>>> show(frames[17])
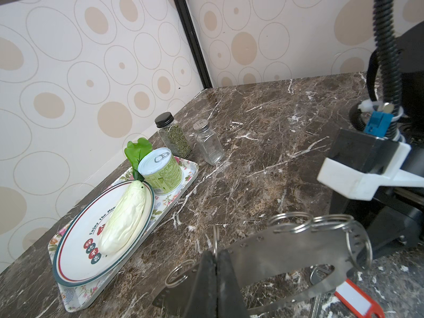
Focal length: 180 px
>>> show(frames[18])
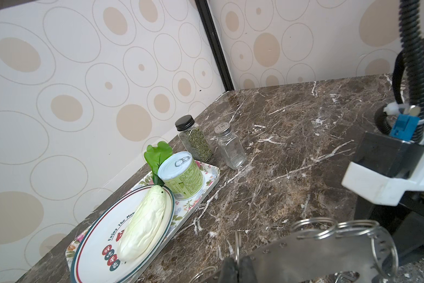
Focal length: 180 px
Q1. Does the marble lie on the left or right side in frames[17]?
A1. Right

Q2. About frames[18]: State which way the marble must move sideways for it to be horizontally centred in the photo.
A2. Left

